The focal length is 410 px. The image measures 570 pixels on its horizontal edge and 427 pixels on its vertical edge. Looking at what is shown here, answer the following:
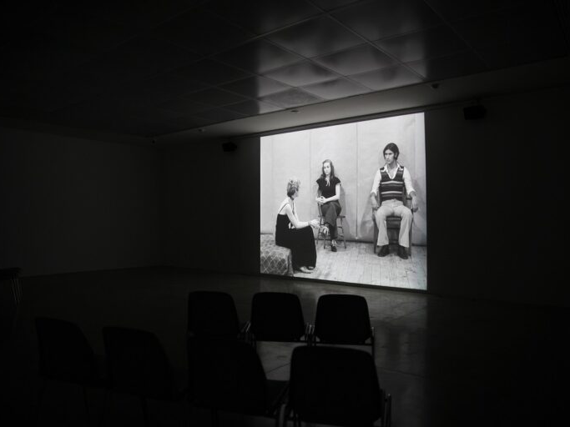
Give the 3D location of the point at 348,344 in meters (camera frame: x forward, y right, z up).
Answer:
(3.03, 0.46, -0.96)

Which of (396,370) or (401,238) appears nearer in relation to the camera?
(396,370)

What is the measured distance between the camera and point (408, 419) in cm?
254

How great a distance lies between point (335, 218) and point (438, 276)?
2.18m

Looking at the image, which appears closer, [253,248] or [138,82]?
[138,82]

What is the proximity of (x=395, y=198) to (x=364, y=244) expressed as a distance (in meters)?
1.03

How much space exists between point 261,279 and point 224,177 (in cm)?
282

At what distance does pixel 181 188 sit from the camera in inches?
432

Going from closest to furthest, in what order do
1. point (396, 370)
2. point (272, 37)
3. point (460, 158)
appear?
point (396, 370)
point (272, 37)
point (460, 158)

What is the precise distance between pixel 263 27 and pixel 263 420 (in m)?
3.49

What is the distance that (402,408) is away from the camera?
2698 millimetres

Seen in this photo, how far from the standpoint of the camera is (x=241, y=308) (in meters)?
5.86

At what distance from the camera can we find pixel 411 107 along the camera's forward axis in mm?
7194

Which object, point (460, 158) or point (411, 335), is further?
point (460, 158)

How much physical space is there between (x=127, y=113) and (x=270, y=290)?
4.09 metres

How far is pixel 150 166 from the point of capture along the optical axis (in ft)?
37.2

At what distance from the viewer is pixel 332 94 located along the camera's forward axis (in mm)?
6342

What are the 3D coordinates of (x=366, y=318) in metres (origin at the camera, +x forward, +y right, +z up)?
(3.00, 0.59, -0.76)

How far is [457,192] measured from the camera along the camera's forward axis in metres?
6.86

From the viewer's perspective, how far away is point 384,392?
203 cm

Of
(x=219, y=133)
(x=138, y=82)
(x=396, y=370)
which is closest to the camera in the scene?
(x=396, y=370)

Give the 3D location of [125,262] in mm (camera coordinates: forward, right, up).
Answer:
(10722, -4126, -1264)

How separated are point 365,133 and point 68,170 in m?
6.81
